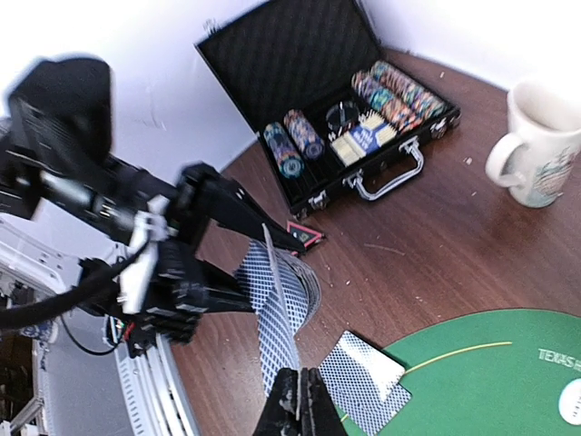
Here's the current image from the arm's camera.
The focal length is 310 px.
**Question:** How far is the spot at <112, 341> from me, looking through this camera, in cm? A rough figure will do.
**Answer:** approximately 51 centimeters

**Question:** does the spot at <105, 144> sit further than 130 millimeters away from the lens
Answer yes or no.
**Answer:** yes

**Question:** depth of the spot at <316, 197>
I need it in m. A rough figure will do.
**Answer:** approximately 0.43 meters

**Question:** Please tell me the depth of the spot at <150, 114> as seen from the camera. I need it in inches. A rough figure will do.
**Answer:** approximately 21 inches

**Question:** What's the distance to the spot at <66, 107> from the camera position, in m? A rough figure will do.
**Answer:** approximately 0.12 meters

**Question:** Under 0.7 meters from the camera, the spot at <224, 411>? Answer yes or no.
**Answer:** yes

